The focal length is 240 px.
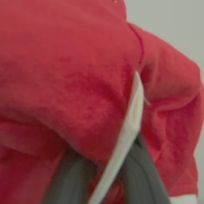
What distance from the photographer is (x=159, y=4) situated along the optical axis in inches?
12.84

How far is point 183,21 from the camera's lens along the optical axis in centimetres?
34.2

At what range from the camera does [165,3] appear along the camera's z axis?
1.072ft

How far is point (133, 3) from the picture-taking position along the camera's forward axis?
0.320 meters
